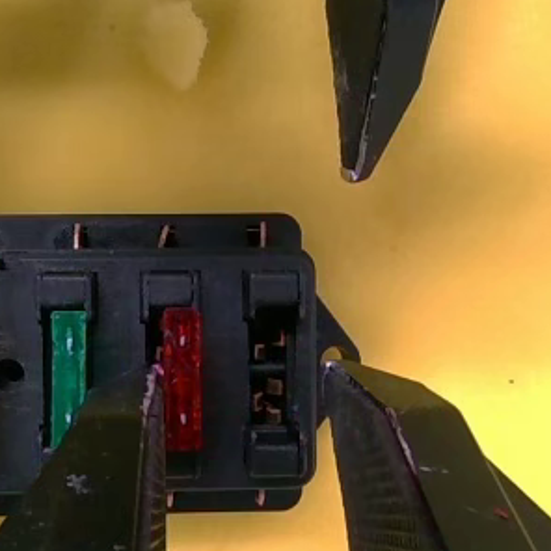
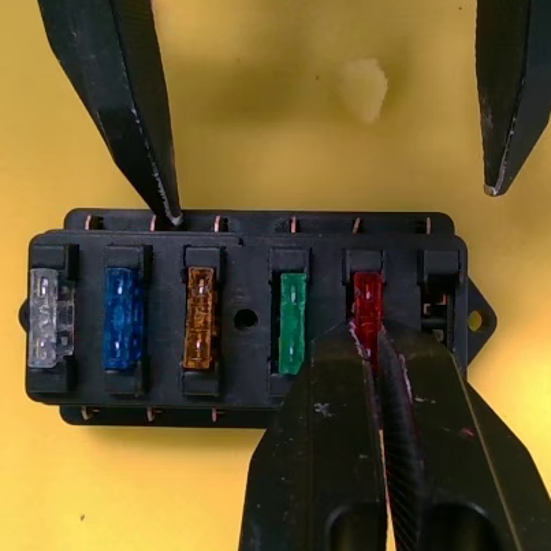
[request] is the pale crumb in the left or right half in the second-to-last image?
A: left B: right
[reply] A
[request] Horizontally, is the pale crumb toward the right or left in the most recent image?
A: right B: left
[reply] A
